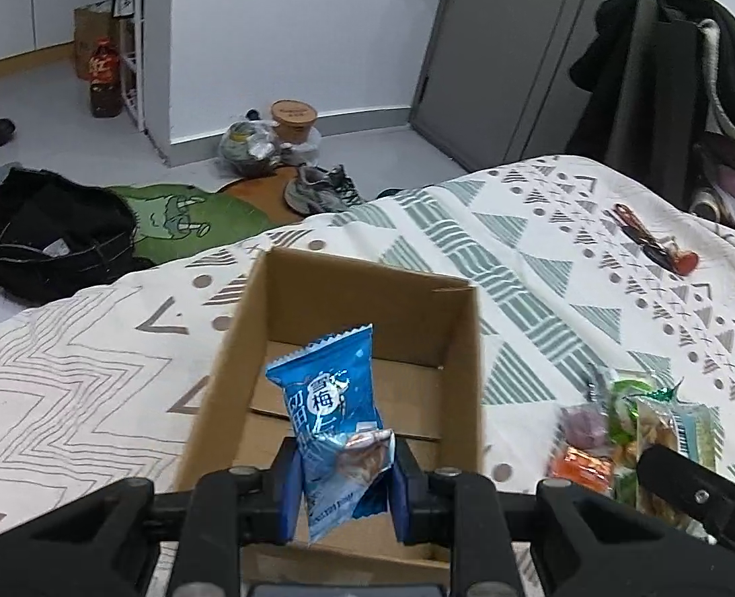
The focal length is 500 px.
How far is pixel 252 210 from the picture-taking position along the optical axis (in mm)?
1236

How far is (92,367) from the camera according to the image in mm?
346

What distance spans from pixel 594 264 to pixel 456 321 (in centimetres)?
30.6

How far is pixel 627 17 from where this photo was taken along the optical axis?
789 mm

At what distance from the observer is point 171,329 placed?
390 millimetres

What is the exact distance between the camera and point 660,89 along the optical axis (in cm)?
70.5

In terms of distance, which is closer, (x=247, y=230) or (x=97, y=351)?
(x=97, y=351)

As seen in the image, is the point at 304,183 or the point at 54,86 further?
the point at 54,86

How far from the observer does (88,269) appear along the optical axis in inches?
31.61

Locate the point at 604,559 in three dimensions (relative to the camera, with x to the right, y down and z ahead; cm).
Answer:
(3.6, 3.9, 6.2)

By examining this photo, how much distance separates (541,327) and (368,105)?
136.8 centimetres

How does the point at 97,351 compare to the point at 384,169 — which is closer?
the point at 97,351

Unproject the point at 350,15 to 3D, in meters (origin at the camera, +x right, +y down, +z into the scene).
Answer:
(-0.045, -0.860, 1.343)

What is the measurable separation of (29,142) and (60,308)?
138.4 cm

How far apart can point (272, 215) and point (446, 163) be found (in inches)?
27.90

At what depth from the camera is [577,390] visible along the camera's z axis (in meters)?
0.430

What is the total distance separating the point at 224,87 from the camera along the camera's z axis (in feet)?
4.217

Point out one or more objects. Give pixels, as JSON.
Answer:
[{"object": "cardboard box", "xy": [462, 366]}]
